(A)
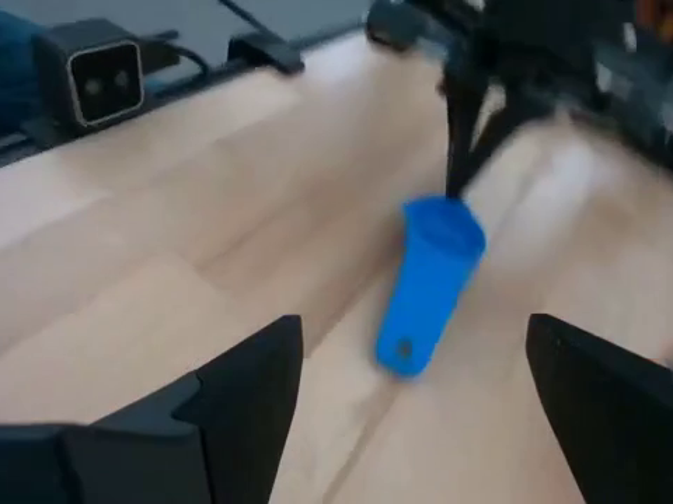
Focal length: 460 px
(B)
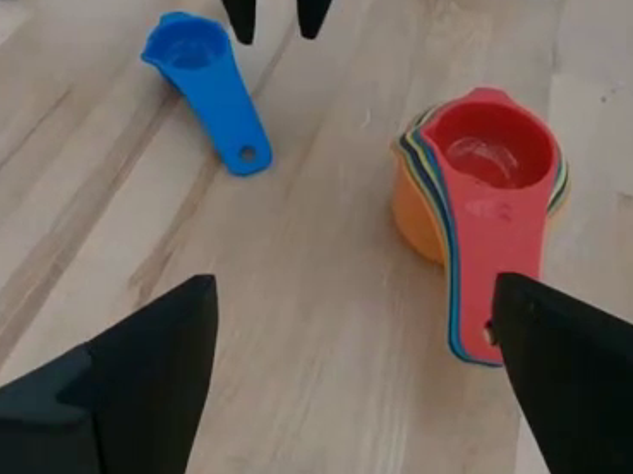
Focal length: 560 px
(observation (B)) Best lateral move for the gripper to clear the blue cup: right.
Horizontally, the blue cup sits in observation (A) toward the right.
